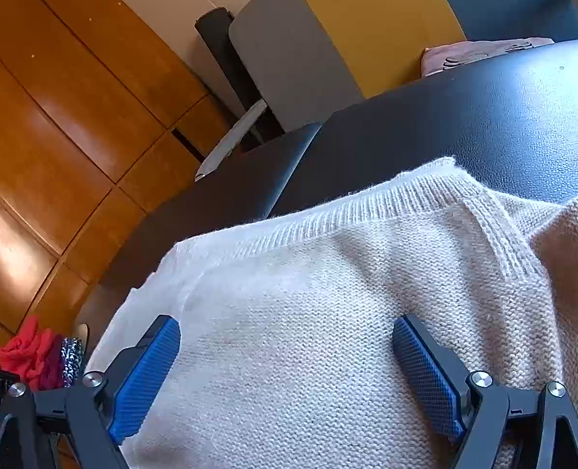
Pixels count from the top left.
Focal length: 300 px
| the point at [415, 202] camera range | 18.1 cm. |
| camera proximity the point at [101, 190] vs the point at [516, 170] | The point at [516, 170]. |
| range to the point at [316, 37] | 79.0 cm. |
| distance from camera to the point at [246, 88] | 117.7 cm. |
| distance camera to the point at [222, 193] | 49.0 cm. |
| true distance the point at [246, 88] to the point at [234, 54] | 17.1 cm. |
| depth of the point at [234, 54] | 110.4 cm. |
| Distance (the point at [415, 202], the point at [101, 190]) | 137.7 cm. |
